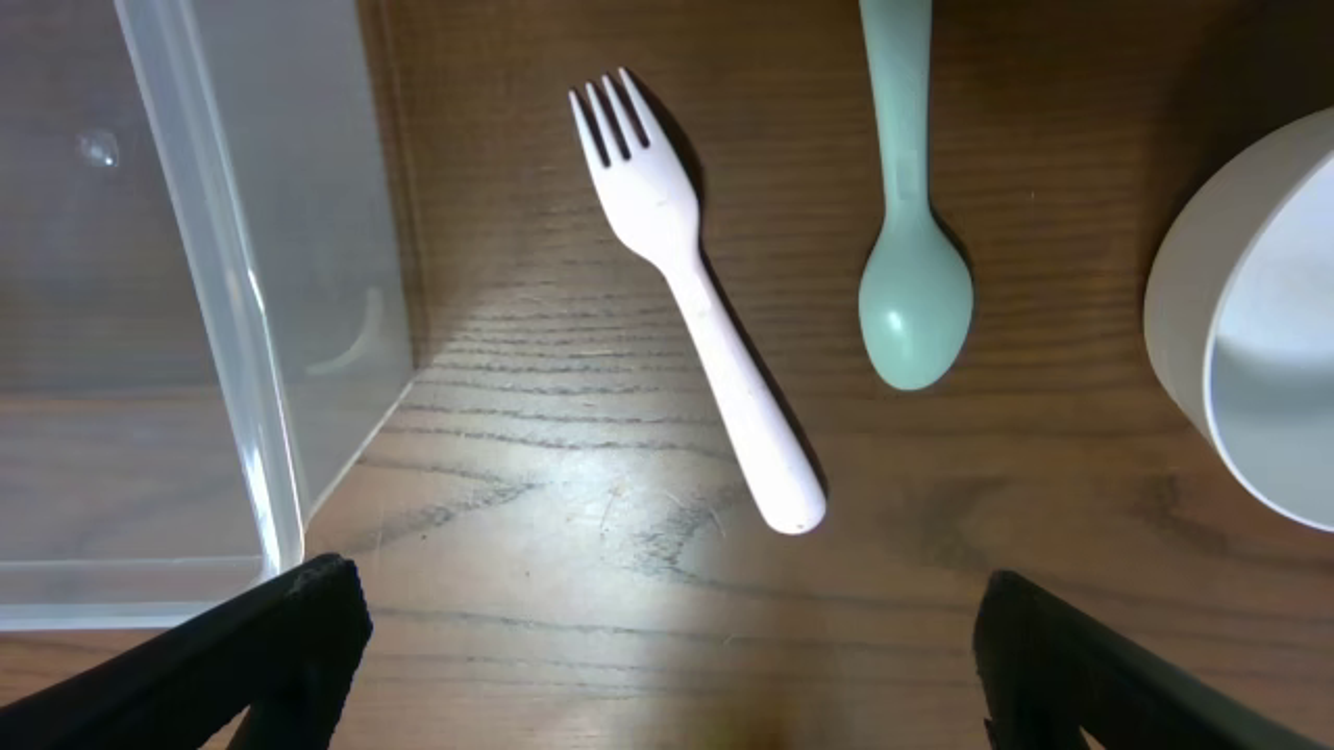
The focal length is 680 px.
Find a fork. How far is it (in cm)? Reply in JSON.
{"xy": [647, 194], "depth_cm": 19.0}
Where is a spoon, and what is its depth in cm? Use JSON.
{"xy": [913, 298], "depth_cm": 19.9}
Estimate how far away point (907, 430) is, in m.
0.224
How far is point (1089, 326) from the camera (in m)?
0.210
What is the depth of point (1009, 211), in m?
0.198
